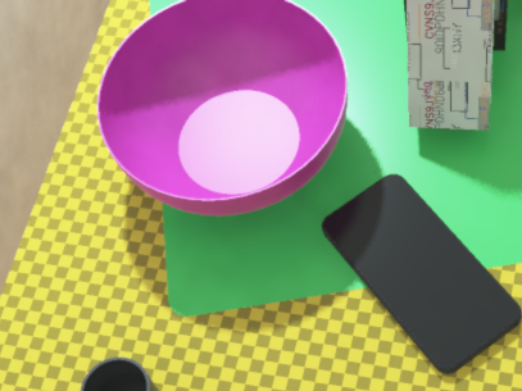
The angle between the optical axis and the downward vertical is 31 deg.
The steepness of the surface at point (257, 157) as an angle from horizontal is 0 deg.
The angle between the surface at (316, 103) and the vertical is 49 deg.
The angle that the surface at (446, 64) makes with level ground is 66 deg.
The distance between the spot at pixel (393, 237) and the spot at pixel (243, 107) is 15.8 cm.
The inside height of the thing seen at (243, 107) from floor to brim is 6.5 cm.
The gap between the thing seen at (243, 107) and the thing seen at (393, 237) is 3.0 cm.
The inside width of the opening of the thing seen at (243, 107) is 16.9 cm.
